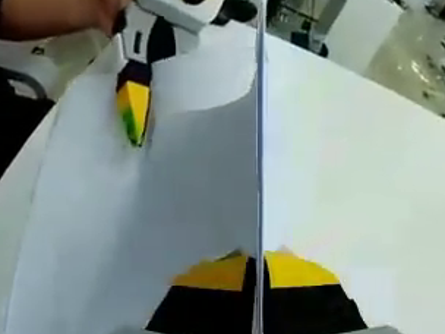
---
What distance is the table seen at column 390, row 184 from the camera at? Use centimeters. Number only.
41.2
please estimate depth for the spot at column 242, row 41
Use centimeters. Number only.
52.3
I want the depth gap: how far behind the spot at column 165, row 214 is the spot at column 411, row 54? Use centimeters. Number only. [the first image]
332.7
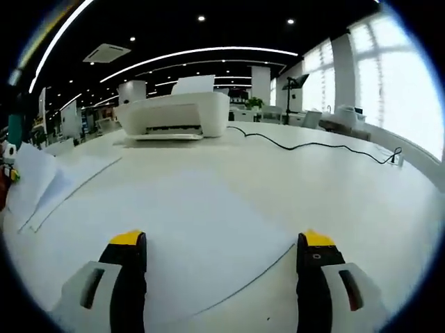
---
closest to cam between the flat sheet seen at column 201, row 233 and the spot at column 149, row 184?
flat sheet seen at column 201, row 233
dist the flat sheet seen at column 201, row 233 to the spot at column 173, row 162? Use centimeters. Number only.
19.1
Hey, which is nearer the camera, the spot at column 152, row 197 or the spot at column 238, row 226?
spot at column 238, row 226
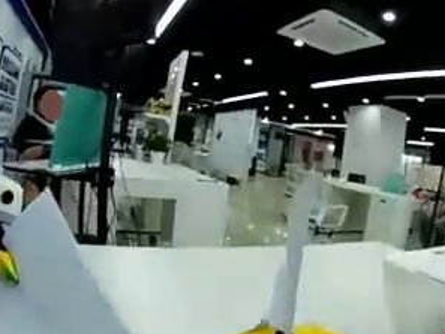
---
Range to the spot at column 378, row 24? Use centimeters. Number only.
288.5
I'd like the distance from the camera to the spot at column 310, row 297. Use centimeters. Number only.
56.1
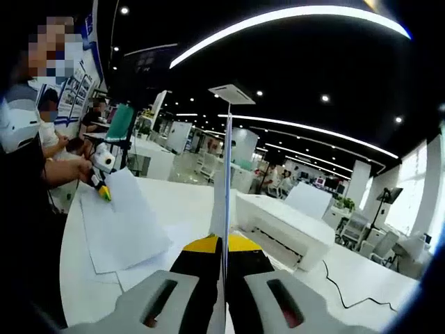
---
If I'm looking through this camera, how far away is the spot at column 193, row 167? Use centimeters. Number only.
527.1
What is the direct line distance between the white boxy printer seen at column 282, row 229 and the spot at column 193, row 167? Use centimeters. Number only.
501.0
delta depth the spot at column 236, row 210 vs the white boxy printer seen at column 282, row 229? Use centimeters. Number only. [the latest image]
17.1
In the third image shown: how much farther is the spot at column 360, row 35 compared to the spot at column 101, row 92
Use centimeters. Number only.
202.5
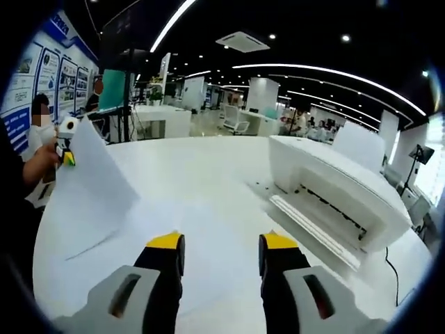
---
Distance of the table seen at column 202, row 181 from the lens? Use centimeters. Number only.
38.8
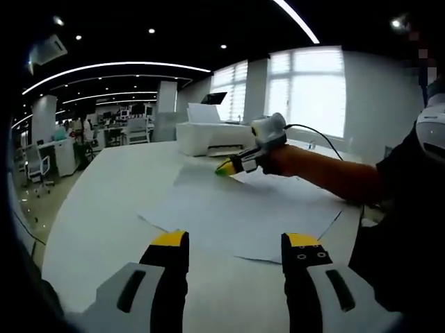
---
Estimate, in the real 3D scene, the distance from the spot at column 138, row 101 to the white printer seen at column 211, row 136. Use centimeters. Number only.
698.0
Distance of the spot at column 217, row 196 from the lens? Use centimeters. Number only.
32.9
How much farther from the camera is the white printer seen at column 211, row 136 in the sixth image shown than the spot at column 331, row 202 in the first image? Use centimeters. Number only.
27.3
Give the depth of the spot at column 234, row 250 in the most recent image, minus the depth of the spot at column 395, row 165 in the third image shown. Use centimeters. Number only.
-461.6
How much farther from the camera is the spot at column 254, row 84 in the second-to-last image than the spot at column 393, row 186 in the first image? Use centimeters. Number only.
444.2
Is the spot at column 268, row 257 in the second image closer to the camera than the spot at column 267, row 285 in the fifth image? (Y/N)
N
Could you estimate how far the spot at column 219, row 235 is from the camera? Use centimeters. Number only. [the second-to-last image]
23.7
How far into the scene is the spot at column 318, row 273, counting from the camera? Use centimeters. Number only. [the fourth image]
34.9
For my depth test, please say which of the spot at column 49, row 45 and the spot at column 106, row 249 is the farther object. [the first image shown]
spot at column 49, row 45
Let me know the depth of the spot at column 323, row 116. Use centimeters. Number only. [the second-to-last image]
430.0
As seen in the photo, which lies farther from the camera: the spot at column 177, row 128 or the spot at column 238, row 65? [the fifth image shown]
spot at column 238, row 65
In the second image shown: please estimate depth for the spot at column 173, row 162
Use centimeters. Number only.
28.2
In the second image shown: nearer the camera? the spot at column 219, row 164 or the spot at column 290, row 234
spot at column 290, row 234
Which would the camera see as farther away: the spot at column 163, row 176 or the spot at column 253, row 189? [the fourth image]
spot at column 253, row 189
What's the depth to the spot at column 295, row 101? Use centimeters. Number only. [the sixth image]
244.2
